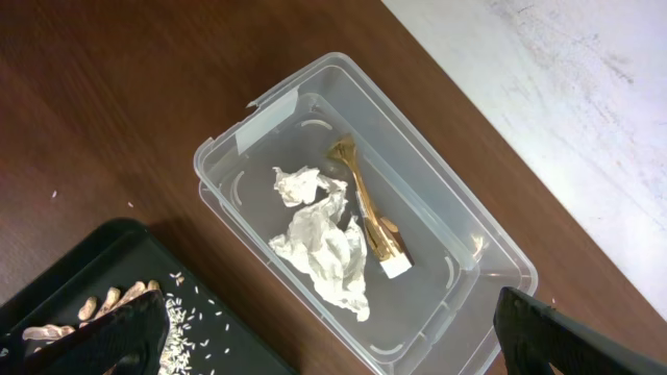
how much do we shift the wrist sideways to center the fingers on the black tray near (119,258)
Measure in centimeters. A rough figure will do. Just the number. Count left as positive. +21
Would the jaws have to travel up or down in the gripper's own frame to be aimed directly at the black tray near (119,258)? down
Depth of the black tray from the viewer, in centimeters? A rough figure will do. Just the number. 33
